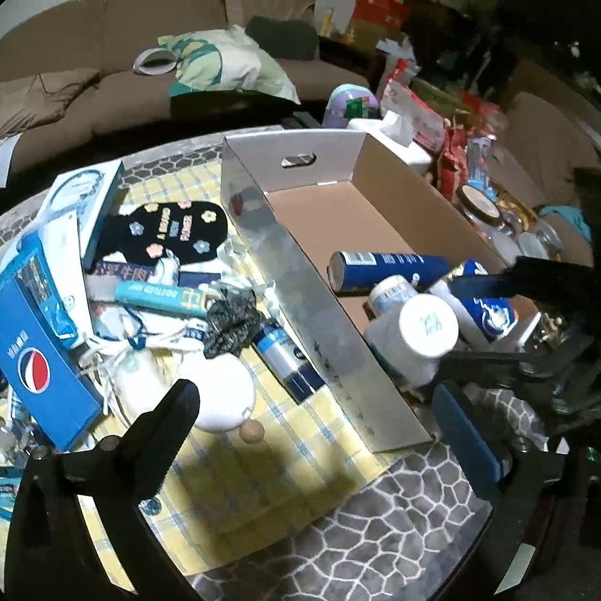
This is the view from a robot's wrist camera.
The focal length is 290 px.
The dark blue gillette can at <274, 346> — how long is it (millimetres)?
Around 80 millimetres
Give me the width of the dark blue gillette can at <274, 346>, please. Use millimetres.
Around 35 millimetres
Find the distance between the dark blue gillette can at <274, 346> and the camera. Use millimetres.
Around 272 millimetres
